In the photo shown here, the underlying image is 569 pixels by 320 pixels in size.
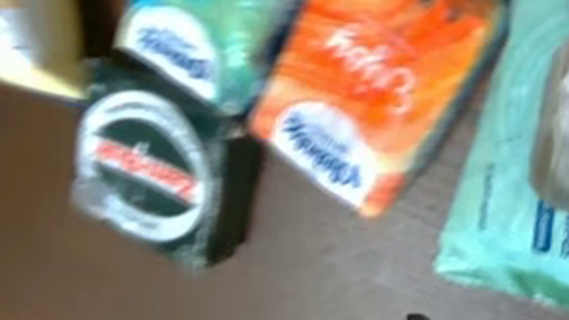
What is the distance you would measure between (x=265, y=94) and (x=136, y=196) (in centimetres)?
7.1

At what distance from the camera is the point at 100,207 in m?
0.24

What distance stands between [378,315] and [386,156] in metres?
0.08

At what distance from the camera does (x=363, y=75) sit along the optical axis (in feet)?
0.57

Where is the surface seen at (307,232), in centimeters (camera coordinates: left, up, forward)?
(-0.9, -2.7, 23.0)

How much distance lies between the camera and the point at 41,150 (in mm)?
286

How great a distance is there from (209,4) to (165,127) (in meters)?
0.05

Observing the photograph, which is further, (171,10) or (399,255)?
(399,255)

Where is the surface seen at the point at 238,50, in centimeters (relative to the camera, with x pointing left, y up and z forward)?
(1.3, 3.2, 18.4)

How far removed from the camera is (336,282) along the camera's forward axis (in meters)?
0.23

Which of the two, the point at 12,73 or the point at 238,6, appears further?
the point at 12,73

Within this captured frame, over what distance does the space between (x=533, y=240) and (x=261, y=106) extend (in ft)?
0.29

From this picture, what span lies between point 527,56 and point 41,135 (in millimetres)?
215

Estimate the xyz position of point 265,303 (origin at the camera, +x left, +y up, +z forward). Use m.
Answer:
(0.007, -0.056, 0.249)

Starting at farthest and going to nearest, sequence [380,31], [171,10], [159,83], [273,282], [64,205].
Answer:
[64,205]
[273,282]
[159,83]
[171,10]
[380,31]

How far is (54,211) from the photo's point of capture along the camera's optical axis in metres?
0.29

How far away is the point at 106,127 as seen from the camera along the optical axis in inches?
9.04

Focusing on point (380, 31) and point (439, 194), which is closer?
point (380, 31)

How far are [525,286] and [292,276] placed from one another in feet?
0.32

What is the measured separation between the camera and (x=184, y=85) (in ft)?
0.66

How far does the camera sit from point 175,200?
225 millimetres

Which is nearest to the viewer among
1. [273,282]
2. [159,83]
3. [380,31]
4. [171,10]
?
[380,31]

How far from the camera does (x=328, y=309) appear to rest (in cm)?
23.5
